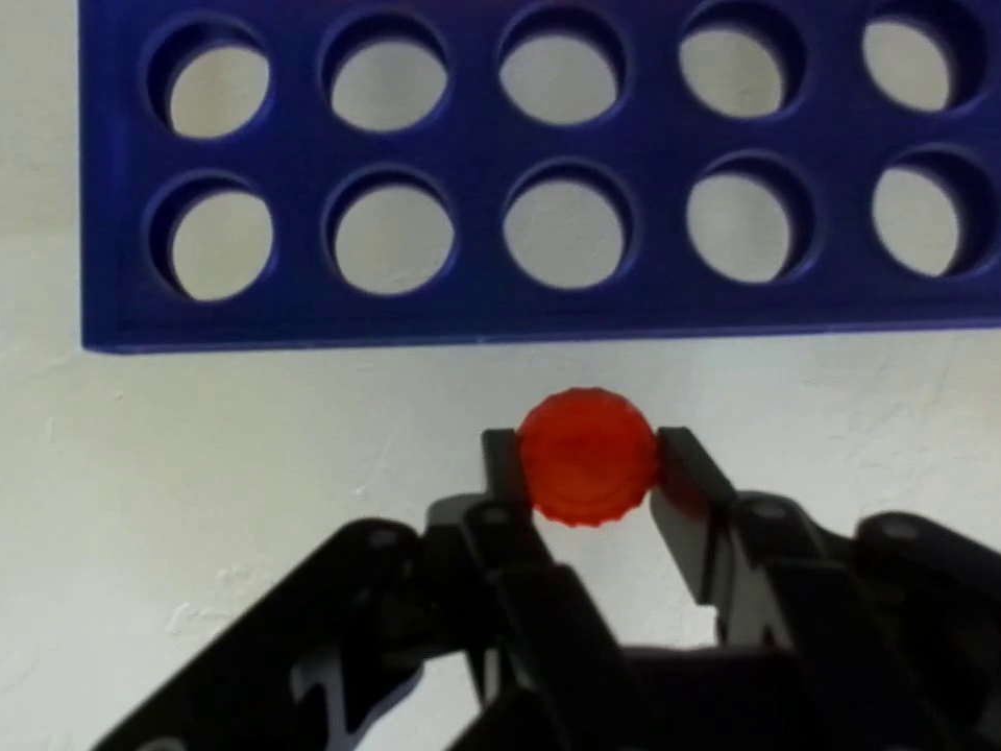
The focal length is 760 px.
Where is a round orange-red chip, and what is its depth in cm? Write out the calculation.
Location: (585, 434)
Opposite edges: (570, 390), (608, 521)
Apparent size = √((608 − 570)² + (521 − 390)²) = 136 px
Physical size ≈ 2.8 cm
Depth = focal length × physical size ÷ apparent size = 760 × 2.8 ÷ 136 = 15.6 cm
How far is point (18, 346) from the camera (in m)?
0.275
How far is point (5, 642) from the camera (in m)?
0.272
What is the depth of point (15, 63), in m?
0.278
